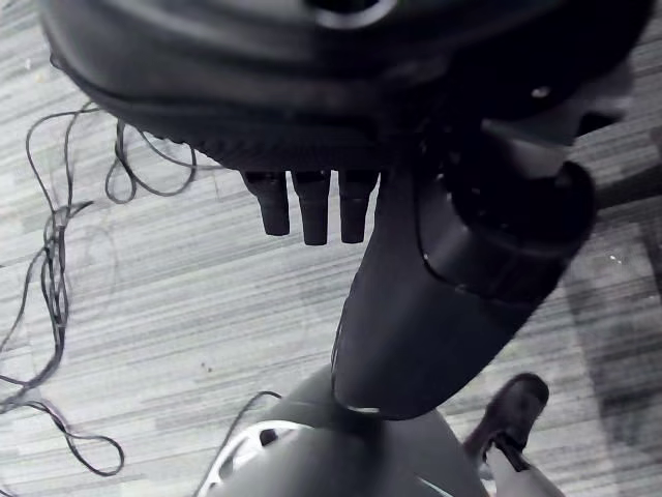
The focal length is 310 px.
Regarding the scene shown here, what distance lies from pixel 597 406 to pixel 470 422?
22.7cm

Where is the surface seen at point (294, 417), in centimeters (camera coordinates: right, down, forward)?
(-3.1, 9.6, 19.2)

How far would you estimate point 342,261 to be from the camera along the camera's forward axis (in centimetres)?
60.4

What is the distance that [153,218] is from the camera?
0.657 m

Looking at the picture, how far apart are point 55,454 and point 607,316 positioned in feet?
3.778

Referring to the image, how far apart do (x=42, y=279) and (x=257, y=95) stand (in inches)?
35.76

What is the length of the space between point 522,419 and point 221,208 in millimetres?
673

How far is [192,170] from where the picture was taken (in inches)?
25.73

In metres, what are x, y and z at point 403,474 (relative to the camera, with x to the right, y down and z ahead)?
(0.032, 0.115, 0.169)

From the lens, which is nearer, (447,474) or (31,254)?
(447,474)

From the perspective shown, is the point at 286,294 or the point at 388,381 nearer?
the point at 388,381

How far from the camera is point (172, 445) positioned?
0.632 metres

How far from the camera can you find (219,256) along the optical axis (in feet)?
2.083

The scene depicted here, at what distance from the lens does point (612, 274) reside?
0.561 meters

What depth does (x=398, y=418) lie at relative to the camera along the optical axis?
0.485 feet

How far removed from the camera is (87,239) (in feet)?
2.214

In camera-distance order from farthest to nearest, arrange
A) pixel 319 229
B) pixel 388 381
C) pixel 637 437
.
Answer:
pixel 637 437 → pixel 319 229 → pixel 388 381

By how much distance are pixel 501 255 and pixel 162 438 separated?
780 mm

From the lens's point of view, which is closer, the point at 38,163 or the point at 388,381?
the point at 388,381

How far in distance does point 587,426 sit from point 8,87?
4.700 ft

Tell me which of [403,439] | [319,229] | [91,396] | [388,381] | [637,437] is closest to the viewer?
[388,381]

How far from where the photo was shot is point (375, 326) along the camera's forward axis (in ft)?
0.360

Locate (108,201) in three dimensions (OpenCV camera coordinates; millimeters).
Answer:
(-506, -126, 672)
